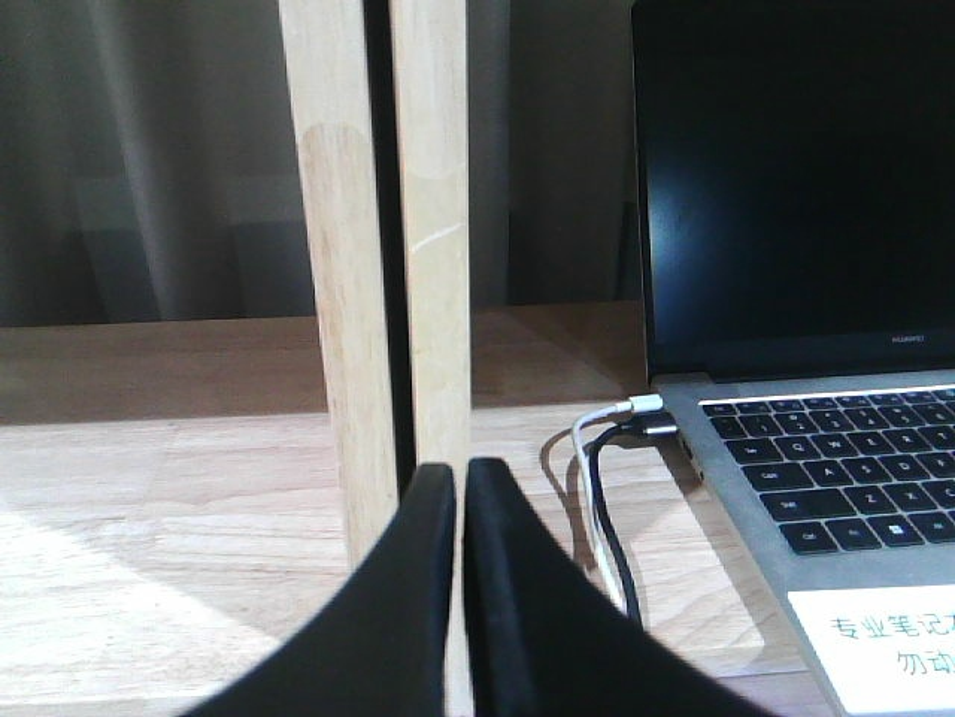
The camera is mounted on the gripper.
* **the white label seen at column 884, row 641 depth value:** 26.9 centimeters
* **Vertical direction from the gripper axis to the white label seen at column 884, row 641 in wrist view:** down
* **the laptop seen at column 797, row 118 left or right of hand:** right
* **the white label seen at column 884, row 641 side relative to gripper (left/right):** right
